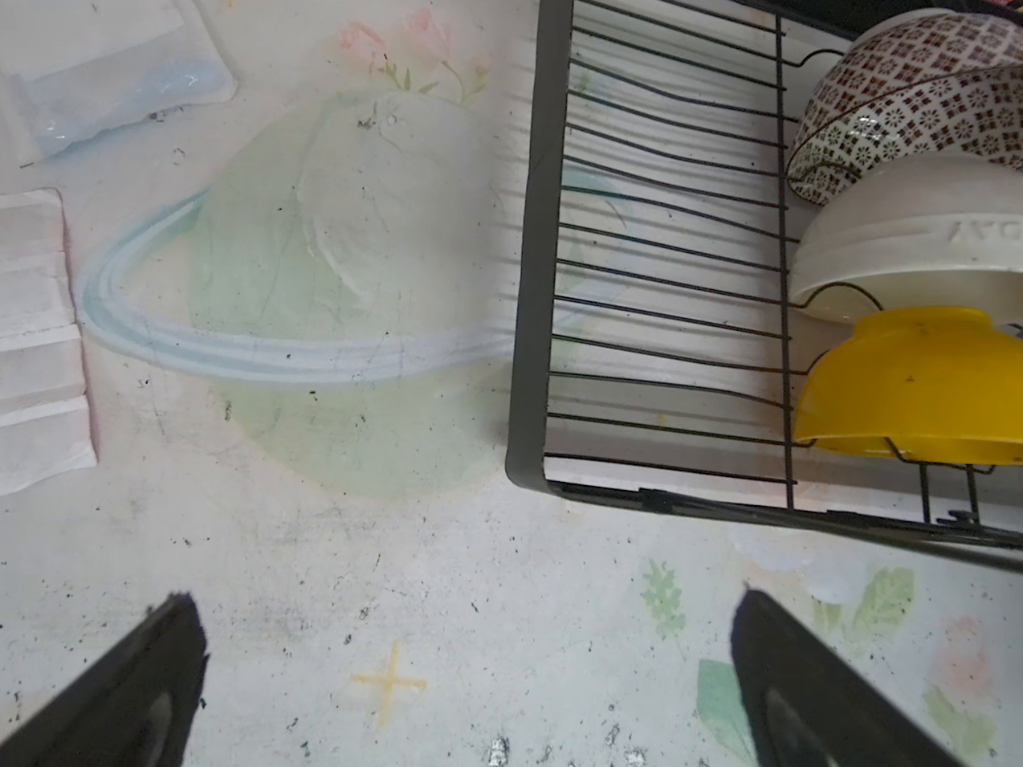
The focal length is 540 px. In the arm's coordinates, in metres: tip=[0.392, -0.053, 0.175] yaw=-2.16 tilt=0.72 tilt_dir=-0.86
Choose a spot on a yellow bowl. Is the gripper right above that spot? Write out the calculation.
Yellow bowl: at (931, 382)
Going straight down, the gripper lands at: (382, 519)
Offset right in the picture ≈ 0.213 m
Offset up in the picture ≈ 0.054 m
Picture right, in the arm's axes = (cos(yaw), sin(yaw)) = (cos(-2.16), sin(-2.16)) = (-0.556, -0.831)
Picture up, in the arm's axes = (-sin(yaw), cos(yaw)) = (0.831, -0.556)
Move = offset right × picture right + offset up × picture up = 0.213 × (-0.556, -0.831) + 0.054 × (0.831, -0.556) = (-0.074, -0.207) m
New position = tip + move = (0.392, -0.053) + (-0.074, -0.207) = (0.318, -0.260) m
Length of the move = √((-0.074)² + (-0.207)²) = 0.220 m
Lined up (within 0.02 m)? 0.220 ≥ 0.02, so no
